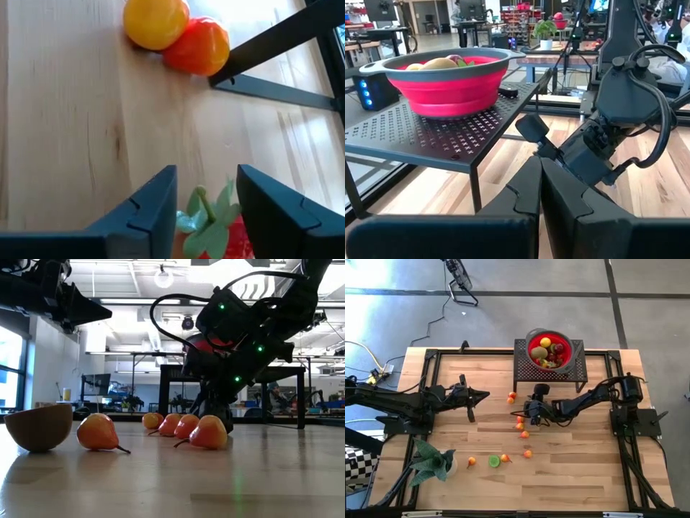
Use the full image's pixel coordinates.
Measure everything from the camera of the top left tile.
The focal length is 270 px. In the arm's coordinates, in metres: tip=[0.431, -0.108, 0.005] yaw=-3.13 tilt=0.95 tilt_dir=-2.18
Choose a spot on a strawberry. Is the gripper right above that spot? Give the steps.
Strawberry: at (218, 234)
Where the gripper would land: (192, 177)
Gap right in the picture ≈ 0.001 m
Gap up in the picture ≈ -0.024 m
Picture right, in the arm's axes = (cos(yaw), sin(yaw)) = (cos(-3.13), sin(-3.13)) = (-1.000, -0.012)
Picture up, in the arm's axes = (-sin(yaw), cos(yaw)) = (0.012, -1.000)
Move = gap right × picture right + gap up × picture up = 0.001 × (-1.000, -0.012) + (-0.024) × (0.012, -1.000) = (-0.001, 0.024) m
Target = tip + move = (0.431, -0.108) + (-0.001, 0.024) = (0.430, -0.084) m
Length of the move = √((-0.001)² + 0.024²) = 0.024 m
Lined up (within 0.02 m)? 0.024 ≥ 0.02, so no
